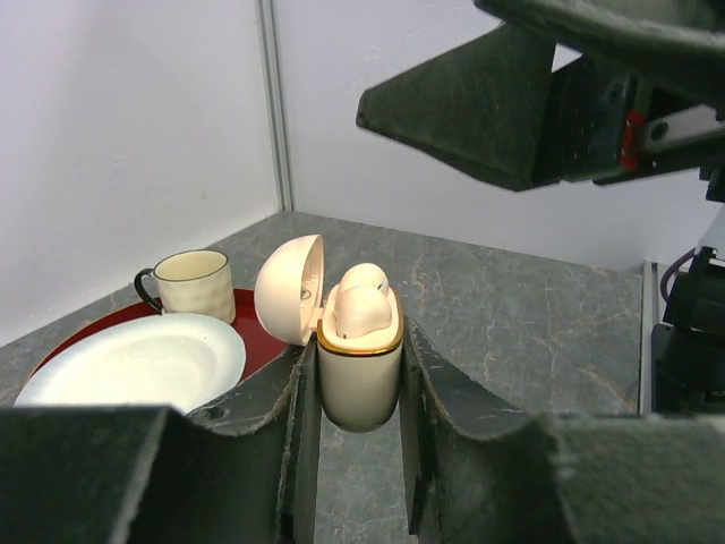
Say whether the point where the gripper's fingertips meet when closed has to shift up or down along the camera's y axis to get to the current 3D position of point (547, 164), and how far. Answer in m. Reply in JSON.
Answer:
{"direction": "up", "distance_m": 0.062}

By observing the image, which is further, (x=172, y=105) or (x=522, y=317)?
(x=172, y=105)

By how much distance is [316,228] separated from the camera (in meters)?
0.891

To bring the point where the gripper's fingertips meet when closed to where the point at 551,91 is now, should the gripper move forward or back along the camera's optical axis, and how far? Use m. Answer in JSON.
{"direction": "forward", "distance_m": 0.033}

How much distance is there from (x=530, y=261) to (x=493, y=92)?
60.6cm

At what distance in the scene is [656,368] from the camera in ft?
1.547

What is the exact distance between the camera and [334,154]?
917mm

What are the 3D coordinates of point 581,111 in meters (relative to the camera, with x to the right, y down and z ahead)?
(0.079, -0.061, 0.164)

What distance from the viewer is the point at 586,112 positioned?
162 mm

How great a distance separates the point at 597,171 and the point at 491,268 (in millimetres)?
575

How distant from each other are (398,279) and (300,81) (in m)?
0.477

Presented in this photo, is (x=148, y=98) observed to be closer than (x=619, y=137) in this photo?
No

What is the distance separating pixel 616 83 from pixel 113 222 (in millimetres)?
723

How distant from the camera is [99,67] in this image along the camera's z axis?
0.622 meters

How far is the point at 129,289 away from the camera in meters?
0.683

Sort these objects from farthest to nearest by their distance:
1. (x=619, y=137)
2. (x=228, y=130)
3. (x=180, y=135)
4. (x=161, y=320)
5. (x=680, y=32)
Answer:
(x=228, y=130) > (x=180, y=135) > (x=161, y=320) > (x=619, y=137) > (x=680, y=32)

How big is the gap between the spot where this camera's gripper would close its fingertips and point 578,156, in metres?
0.101

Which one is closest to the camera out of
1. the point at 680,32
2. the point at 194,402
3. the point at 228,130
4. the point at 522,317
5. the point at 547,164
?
the point at 680,32

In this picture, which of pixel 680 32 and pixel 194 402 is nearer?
pixel 680 32

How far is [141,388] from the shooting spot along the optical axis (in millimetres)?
456

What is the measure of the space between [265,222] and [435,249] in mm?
366

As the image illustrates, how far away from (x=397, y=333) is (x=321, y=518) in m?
0.296

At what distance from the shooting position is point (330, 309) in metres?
0.119

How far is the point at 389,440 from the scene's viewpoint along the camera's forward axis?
0.413 m

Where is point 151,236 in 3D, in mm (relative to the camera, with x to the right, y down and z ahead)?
(-370, -64, 751)

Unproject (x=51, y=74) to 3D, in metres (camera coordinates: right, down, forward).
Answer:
(-0.415, -0.261, 0.574)

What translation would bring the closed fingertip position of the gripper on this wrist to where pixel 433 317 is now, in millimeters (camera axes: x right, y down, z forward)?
(87, 40, 445)
